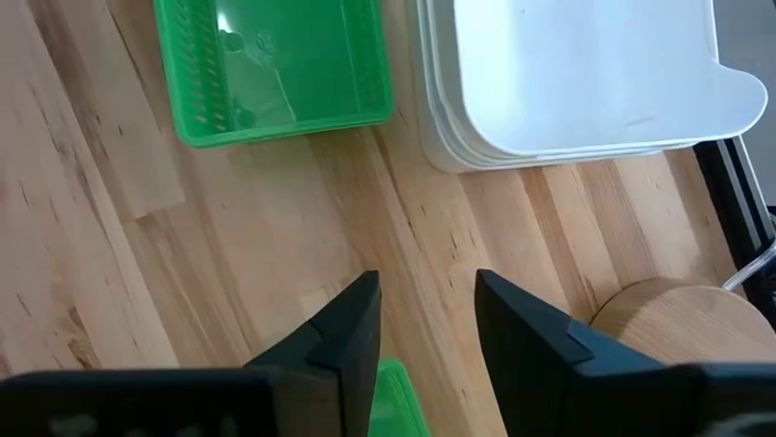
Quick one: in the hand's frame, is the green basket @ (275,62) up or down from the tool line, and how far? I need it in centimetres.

Measured in the wrist cam image, the green basket @ (275,62)'s vertical distance from the end effector's aim line is 6.2cm up.

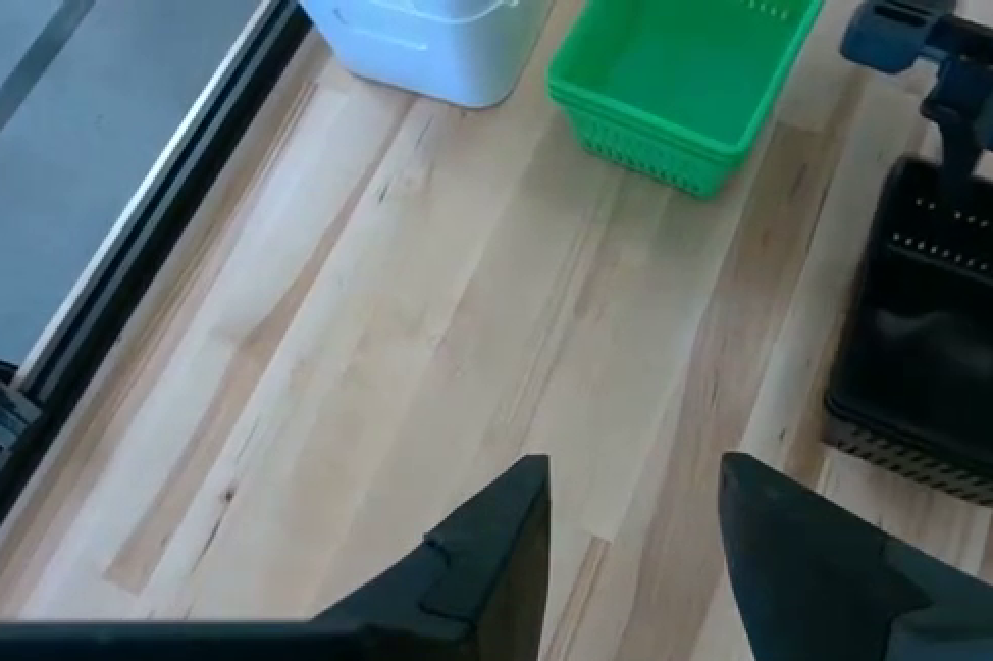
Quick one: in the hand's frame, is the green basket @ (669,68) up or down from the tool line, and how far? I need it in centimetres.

Measured in the wrist cam image, the green basket @ (669,68)'s vertical distance from the end effector's aim line is 9.5cm up.

